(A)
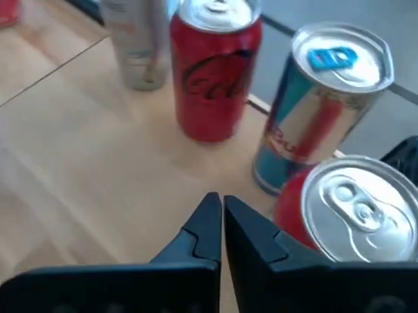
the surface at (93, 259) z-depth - 26.2 cm
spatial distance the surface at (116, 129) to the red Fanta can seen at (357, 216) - 22.9 cm
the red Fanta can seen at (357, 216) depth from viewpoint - 12.7 cm
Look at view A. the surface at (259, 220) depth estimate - 8.0 cm
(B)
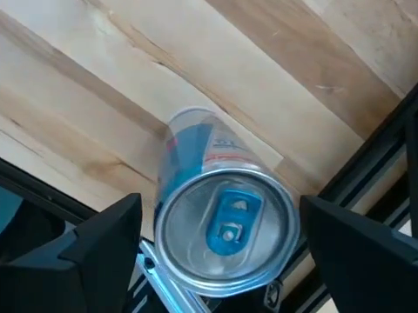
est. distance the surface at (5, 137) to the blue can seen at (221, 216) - 20.2 cm
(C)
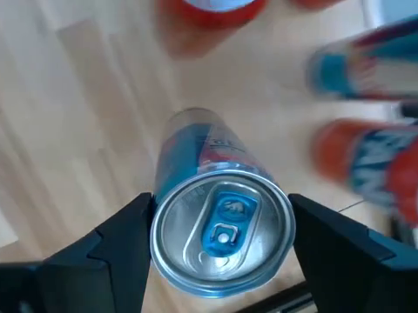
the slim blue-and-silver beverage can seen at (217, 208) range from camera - 9.9 cm
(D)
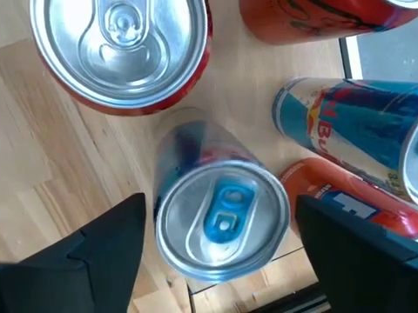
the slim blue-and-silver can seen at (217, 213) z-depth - 10.4 cm
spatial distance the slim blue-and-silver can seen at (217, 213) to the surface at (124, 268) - 3.8 cm
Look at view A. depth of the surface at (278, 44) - 160.4 cm
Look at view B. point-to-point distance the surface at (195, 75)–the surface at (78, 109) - 9.4 cm
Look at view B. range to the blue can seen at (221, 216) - 10.1 cm
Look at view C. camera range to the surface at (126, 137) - 29.5 cm
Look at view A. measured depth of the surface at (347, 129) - 16.2 cm
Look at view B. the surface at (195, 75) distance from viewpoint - 21.5 cm
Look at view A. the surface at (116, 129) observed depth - 28.2 cm
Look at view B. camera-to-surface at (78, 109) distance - 21.3 cm
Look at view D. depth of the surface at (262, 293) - 36.1 cm
